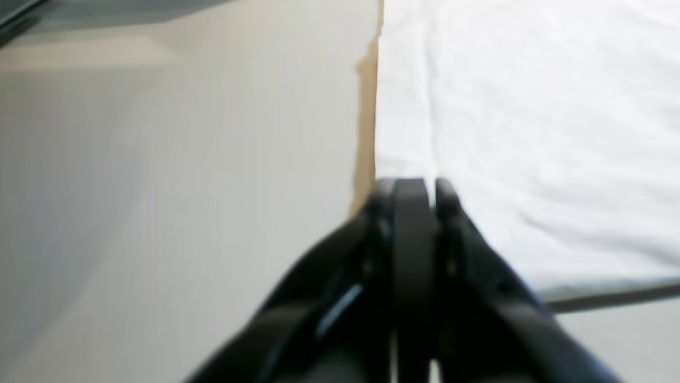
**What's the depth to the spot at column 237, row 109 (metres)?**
Depth: 0.349 m.

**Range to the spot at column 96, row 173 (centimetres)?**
Estimated at 33.8 cm.

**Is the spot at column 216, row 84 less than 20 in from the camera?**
yep

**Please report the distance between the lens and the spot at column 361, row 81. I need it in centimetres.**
It's about 33.1 cm away.

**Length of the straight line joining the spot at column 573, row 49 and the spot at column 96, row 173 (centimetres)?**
The distance is about 29.8 cm.

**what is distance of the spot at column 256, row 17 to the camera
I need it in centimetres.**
That's 47.4 cm.

